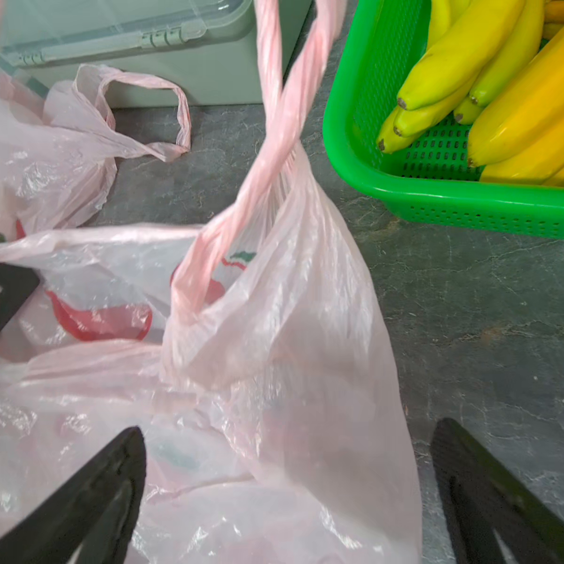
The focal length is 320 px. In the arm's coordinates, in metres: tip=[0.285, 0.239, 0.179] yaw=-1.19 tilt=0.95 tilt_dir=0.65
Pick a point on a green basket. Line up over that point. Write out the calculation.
Green basket: at (527, 215)
Going straight down, the gripper lands at: (363, 441)
Gap right in the image ≈ 0.111 m
Gap up in the image ≈ 0.108 m
Image right, in the arm's axes = (cos(yaw), sin(yaw)) = (cos(-1.19), sin(-1.19)) = (0.372, -0.928)
Image up, in the arm's axes = (-sin(yaw), cos(yaw)) = (0.928, 0.372)
Move = gap right * image right + gap up * image up = 0.111 * (0.372, -0.928) + 0.108 * (0.928, 0.372) = (0.142, -0.063) m
Target = tip + move = (0.285, 0.239) + (0.142, -0.063) = (0.427, 0.176) m
Distance to move = sqrt(0.142^2 + (-0.063)^2) = 0.155 m
Lined up before the move (within 0.02 m)? 0.155 >= 0.02, so no
